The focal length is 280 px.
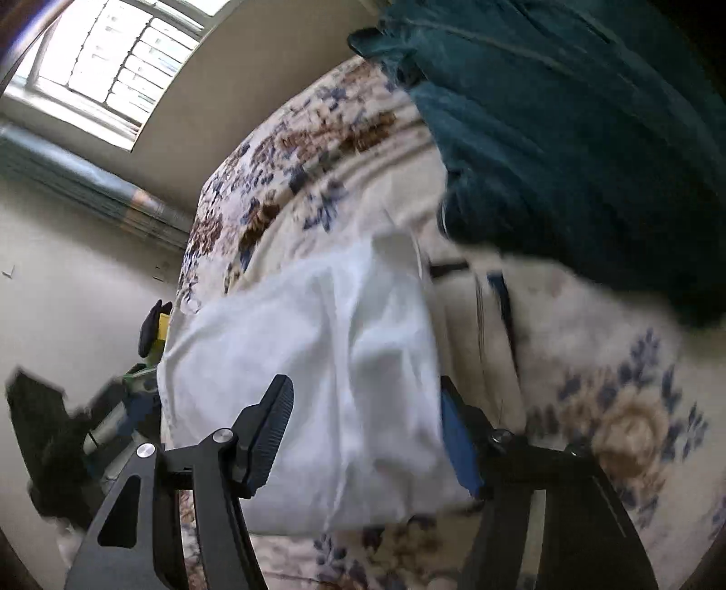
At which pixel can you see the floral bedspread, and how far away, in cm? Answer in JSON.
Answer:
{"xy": [318, 136], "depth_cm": 58.1}

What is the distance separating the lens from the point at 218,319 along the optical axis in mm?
213

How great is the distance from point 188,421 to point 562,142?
406 millimetres

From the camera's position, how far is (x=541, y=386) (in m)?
0.252

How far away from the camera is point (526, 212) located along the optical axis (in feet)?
0.806

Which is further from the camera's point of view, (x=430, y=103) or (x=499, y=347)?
(x=430, y=103)

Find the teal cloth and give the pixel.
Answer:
[567, 113]

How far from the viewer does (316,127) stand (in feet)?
1.983

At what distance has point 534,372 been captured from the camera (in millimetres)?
261

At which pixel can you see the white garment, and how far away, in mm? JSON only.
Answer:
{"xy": [318, 363], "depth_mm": 157}

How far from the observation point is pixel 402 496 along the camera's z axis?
12.1 cm

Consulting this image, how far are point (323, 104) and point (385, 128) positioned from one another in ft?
1.023

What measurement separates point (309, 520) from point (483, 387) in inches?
6.80

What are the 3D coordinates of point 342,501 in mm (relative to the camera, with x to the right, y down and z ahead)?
(-10, 102, 122)

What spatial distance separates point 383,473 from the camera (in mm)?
119

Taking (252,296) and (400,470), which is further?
(252,296)

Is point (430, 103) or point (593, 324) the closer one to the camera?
point (593, 324)

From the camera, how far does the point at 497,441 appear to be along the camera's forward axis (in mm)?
71

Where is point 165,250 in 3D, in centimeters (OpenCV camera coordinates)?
(-152.3, -44.5, 176.1)

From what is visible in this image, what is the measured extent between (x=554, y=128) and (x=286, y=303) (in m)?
0.284
